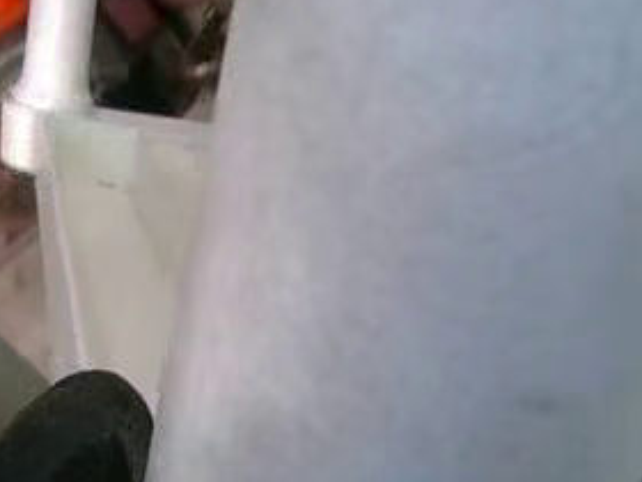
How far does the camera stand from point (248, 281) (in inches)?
2.45

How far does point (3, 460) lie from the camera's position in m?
0.074

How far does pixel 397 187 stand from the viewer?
58mm

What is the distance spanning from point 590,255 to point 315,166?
0.018m

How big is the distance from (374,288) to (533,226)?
1.0cm

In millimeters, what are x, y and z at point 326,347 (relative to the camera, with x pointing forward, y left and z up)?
(59, 0, -7)

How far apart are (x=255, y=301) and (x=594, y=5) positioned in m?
0.027

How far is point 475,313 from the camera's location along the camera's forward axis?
0.058m

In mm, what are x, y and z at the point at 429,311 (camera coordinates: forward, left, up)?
(58, -7, -4)

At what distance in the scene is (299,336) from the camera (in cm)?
6.0

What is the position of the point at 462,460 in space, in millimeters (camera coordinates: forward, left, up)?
(59, -9, -14)

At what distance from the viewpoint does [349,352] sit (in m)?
0.059

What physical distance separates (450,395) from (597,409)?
0.033ft

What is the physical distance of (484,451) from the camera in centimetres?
5.9

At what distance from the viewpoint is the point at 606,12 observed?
0.055 meters

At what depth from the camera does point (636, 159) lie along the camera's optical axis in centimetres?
5.7

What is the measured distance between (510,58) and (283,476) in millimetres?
30
